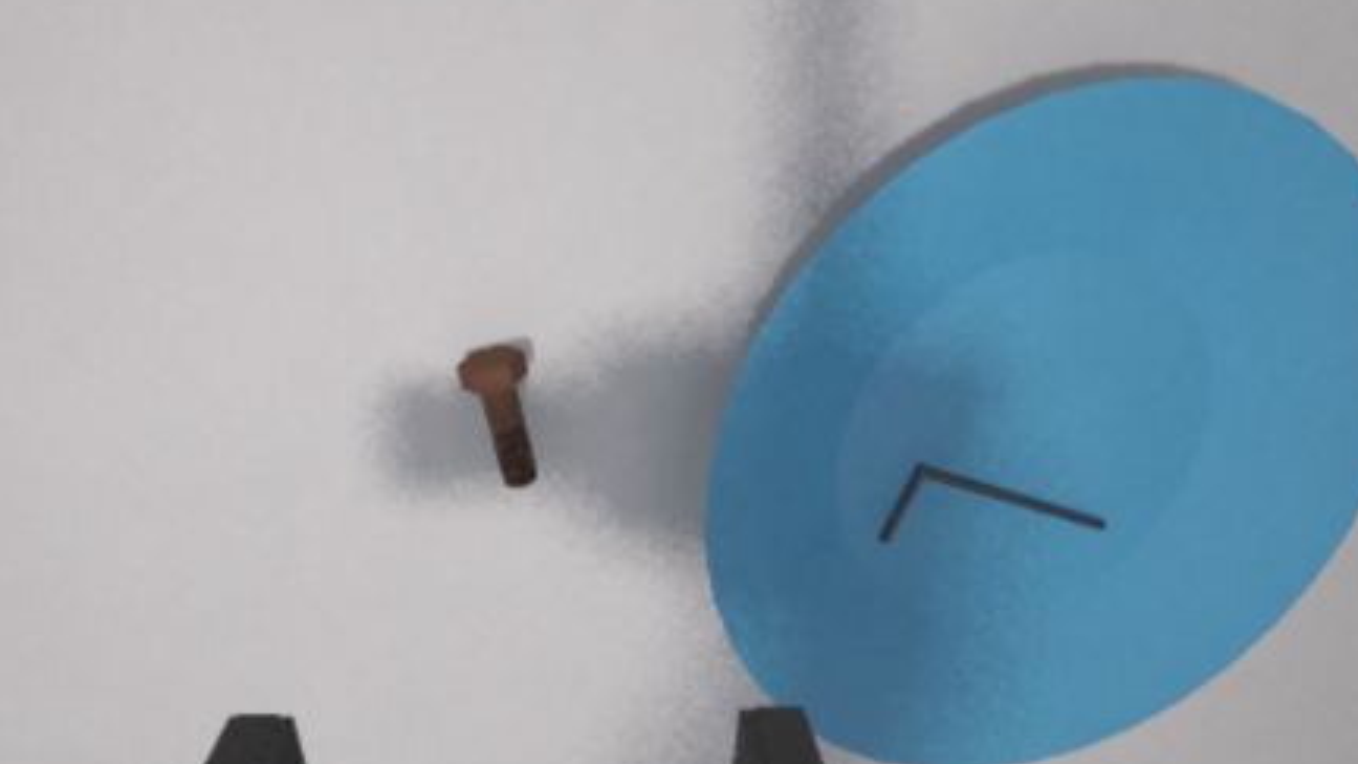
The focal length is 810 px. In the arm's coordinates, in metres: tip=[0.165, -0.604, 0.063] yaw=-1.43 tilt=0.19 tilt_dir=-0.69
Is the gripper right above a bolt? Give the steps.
Bolt: at (501, 404)
Spot straight below the gripper: (490, 429)
Gap right in the picture: about 0.003 m
Gap up in the picture: about 0.013 m
Picture right, in the arm's axes = (cos(yaw), sin(yaw)) = (cos(-1.43), sin(-1.43)) = (0.140, -0.990)
Picture up, in the arm's axes = (-sin(yaw), cos(yaw)) = (0.990, 0.140)
Move = gap right * picture right + gap up * picture up = 0.003 * (0.140, -0.990) + 0.013 * (0.990, 0.140) = (0.013, -0.001) m
Target = tip + move = (0.165, -0.604) + (0.013, -0.001) = (0.178, -0.605) m
Distance to move = sqrt(0.013^2 + (-0.001)^2) = 0.013 m
Lined up (within 0.02 m)? 0.013 < 0.02, so yes
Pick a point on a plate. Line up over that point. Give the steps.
Plate: at (1076, 369)
Spot straight below the gripper: (490, 429)
Gap right in the picture: about 0.174 m
Gap up in the picture: about 0.009 m
Picture right, in the arm's axes = (cos(yaw), sin(yaw)) = (cos(-1.43), sin(-1.43)) = (0.140, -0.990)
Picture up, in the arm's axes = (-sin(yaw), cos(yaw)) = (0.990, 0.140)
Move = gap right * picture right + gap up * picture up = 0.174 * (0.140, -0.990) + 0.009 * (0.990, 0.140) = (0.033, -0.171) m
Target = tip + move = (0.165, -0.604) + (0.033, -0.171) = (0.198, -0.775) m
Distance to move = sqrt(0.033^2 + (-0.171)^2) = 0.174 m
Lined up before moving (within 0.02 m)? 0.174 >= 0.02, so no
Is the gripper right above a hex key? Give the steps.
Hex key: at (976, 488)
Spot straight below the gripper: (490, 429)
Gap right in the picture: about 0.146 m
Gap up in the picture: about -0.028 m
Picture right, in the arm's axes = (cos(yaw), sin(yaw)) = (cos(-1.43), sin(-1.43)) = (0.140, -0.990)
Picture up, in the arm's axes = (-sin(yaw), cos(yaw)) = (0.990, 0.140)
Move = gap right * picture right + gap up * picture up = 0.146 * (0.140, -0.990) + (-0.028) * (0.990, 0.140) = (-0.007, -0.148) m
Target = tip + move = (0.165, -0.604) + (-0.007, -0.148) = (0.158, -0.752) m
Distance to move = sqrt((-0.007)^2 + (-0.148)^2) = 0.148 m
Lined up (within 0.02 m)? 0.148 >= 0.02, so no
